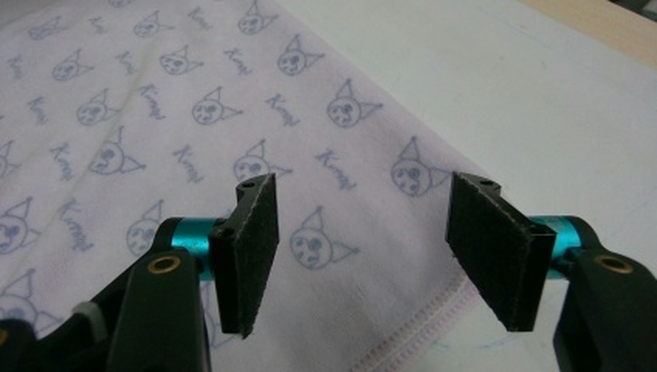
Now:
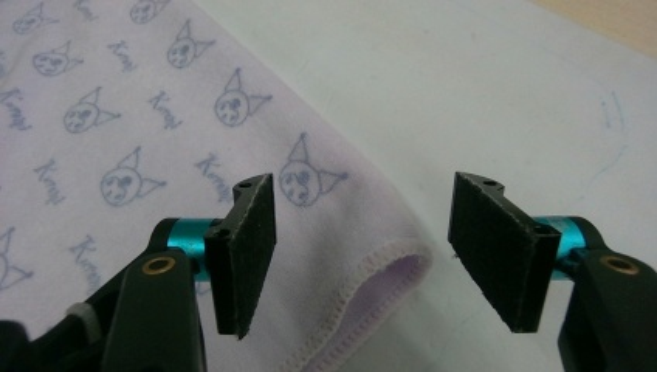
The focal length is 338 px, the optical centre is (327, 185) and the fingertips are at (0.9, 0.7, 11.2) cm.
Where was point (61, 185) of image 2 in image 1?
[197, 167]
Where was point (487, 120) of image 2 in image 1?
[559, 136]
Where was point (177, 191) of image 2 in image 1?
[302, 178]
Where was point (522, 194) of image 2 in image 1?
[593, 199]
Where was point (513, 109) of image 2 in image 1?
[581, 128]
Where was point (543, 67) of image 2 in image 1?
[605, 94]
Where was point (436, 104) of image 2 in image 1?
[516, 121]
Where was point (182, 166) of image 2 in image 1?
[304, 158]
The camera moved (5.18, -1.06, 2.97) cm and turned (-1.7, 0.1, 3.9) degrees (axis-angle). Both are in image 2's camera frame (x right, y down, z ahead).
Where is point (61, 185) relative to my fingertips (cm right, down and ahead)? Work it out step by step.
Match in image 1: (197, 167)
Lens distortion: small
Without the rotation = (197, 167) rotated by (1.7, -0.1, -3.9) degrees = (195, 166)
Shift in x = 195 - 61 = 134 px
Pixels from centre = 195 - 327 = -132 px
Depth = (focal length * move right - pixels from centre * move ahead) / shift = (338 * 5.18 - (-132) * 2.97) / 134 = (1750.84 - (-392.04)) / 134 = 2142.88 / 134 = 16.0 cm
Right of the camera ≈ -12.8 cm
Down from the camera ≈ 0.0 cm
Offset = (right, down, depth) - fingertips = (-12.8, 0.0, 16.0) - (0.9, 0.7, 11.2) = (-13.7, -0.7, 4.8) cm
Between the fingers? no
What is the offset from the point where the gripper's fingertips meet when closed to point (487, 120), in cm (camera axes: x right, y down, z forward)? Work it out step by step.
Match in image 1: (559, 136)
Lens distortion: small
Without the rotation = (559, 136) rotated by (1.7, -0.1, -3.9) degrees = (555, 110)
Shift in x = 555 - 487 = 68 px
Pixels from centre = 555 - 327 = 228 px
Depth = (focal length * move right - pixels from centre * move ahead) / shift = (338 * 5.18 - 228 * 2.97) / 68 = (1750.84 - 677.16) / 68 = 1073.68 / 68 = 15.8 cm
Right of the camera = (x - centre x) * depth / focal length = (487 - 327) * 15.8 / 338 = 7.5 cm
Down from the camera = (y - centre y) * depth / focal length = (120 - 185) * 15.8 / 338 = -3.0 cm
Offset = (right, down, depth) - fingertips = (7.5, -3.0, 15.8) - (0.9, 0.7, 11.2) = (6.6, -3.7, 4.6) cm
Between the fingers? no
